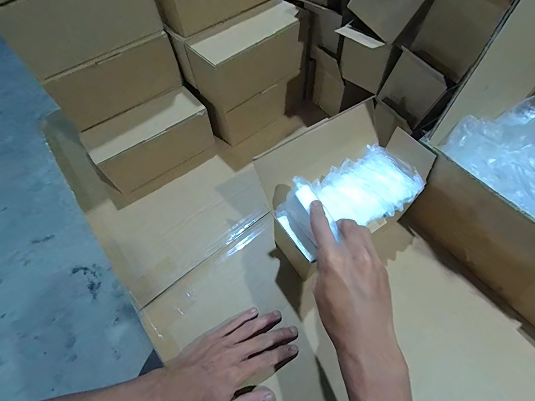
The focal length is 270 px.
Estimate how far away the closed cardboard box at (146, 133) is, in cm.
52.6
